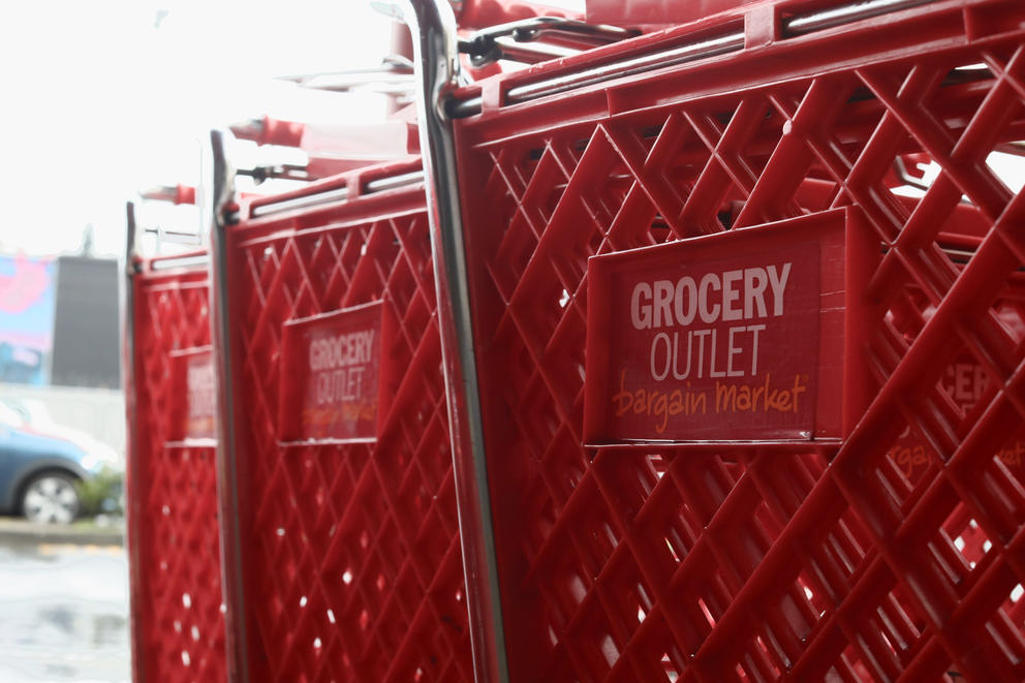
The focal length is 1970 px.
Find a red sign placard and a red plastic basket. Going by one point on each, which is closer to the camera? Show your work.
Red sign placard: pixel (720, 337), depth ≈ 142.2 cm
Red plastic basket: pixel (360, 473), depth ≈ 187.0 cm
Depths: 142.2 < 187.0
Closer to the camera: red sign placard
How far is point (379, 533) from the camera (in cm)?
182.7
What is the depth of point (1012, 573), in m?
1.292
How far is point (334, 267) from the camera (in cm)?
193.2
